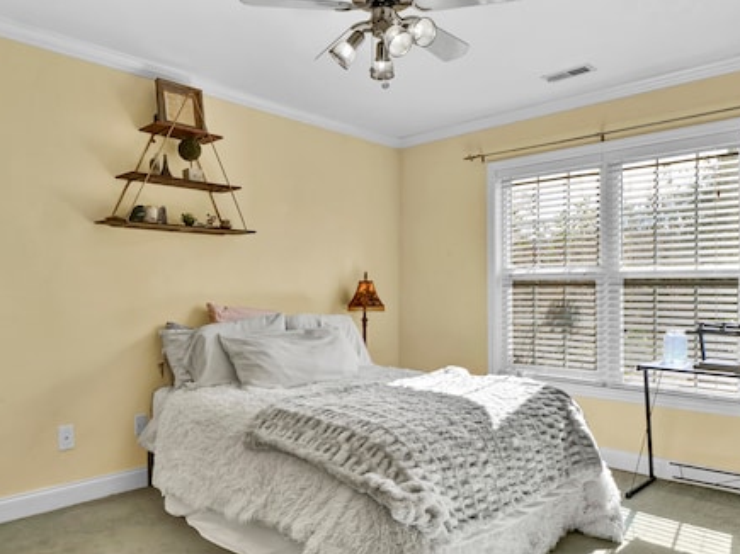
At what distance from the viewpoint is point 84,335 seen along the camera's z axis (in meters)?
2.97

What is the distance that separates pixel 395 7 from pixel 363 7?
0.12 metres

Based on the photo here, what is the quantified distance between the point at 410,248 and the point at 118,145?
8.23 ft

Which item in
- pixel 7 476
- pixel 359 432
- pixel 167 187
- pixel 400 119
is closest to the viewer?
pixel 359 432

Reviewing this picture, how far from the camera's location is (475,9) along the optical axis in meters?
2.68

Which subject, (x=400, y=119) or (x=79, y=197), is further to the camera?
(x=400, y=119)

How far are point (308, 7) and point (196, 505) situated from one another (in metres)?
2.17

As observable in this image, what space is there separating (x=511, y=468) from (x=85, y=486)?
227 cm

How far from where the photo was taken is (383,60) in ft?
7.40

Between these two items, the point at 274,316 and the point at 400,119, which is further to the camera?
the point at 400,119

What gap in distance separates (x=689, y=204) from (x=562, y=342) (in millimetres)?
1175

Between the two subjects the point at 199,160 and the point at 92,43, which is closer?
the point at 92,43

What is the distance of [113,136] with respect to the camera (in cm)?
313

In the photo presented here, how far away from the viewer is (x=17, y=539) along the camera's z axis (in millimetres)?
2462

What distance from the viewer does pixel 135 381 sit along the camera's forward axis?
317 centimetres

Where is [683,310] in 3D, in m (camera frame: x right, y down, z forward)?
(1.89, 0.20, 3.42)

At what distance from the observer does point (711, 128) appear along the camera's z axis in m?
3.32

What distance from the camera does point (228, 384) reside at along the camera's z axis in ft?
9.82

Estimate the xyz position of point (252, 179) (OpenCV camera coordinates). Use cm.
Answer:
(-81, -67, 380)

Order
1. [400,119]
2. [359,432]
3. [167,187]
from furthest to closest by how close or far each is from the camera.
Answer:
1. [400,119]
2. [167,187]
3. [359,432]

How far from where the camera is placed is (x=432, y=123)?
14.6 feet

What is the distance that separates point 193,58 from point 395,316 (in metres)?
2.62

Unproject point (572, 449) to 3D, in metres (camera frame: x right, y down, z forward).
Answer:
(0.88, 0.75, 2.43)
